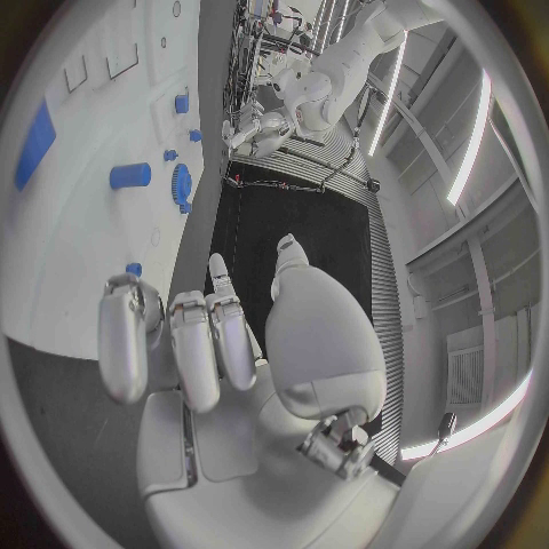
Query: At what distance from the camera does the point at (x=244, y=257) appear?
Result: 92.1 cm from the camera.
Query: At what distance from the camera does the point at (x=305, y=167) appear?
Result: 115.1 cm from the camera.
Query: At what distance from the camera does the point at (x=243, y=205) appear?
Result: 98.5 cm from the camera.
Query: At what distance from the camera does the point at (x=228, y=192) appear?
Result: 97.4 cm from the camera.
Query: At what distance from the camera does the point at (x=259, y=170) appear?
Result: 99.4 cm from the camera.
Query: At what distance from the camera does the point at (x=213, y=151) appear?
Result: 43.5 cm from the camera.
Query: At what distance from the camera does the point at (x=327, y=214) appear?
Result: 116.5 cm.
